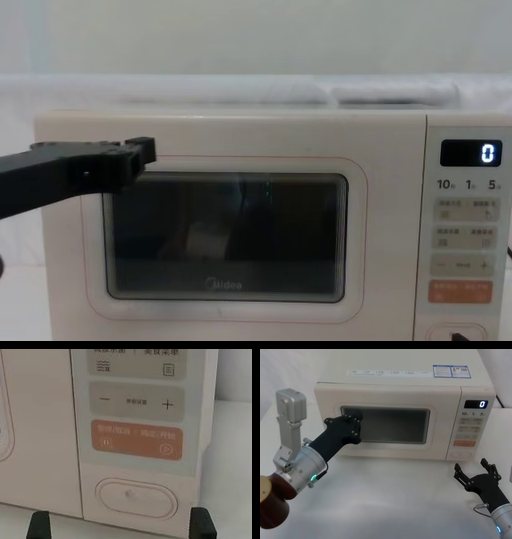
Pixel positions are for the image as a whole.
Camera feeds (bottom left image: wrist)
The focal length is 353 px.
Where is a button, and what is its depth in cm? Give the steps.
Position in the image: (137, 499)
Endpoints: (95, 491), (177, 505)
Apparent size = sqrt((177 - 95)^2 + (505 - 491)^2) = 83 px
Physical size ≈ 5.8 cm
Distance = focal length * physical size / apparent size = 353 * 5.8 / 83 = 24.7 cm
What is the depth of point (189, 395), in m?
0.205
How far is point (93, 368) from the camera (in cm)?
21.7
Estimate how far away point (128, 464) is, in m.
0.237
